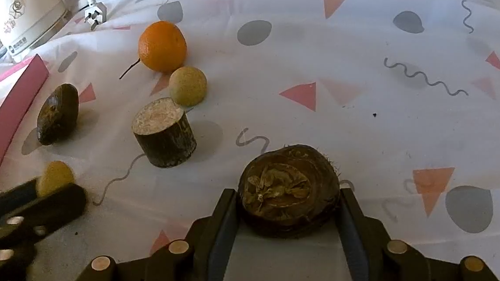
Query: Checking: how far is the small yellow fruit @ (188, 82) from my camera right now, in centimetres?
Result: about 16.0 centimetres
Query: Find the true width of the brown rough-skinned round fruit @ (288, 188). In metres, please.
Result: about 0.044 metres
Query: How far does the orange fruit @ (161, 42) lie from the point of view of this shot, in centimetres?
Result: about 17.7 centimetres
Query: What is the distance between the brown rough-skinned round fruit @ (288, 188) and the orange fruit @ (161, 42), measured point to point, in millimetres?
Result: about 145 millimetres
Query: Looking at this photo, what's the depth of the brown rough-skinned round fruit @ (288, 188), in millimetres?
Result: about 106 millimetres
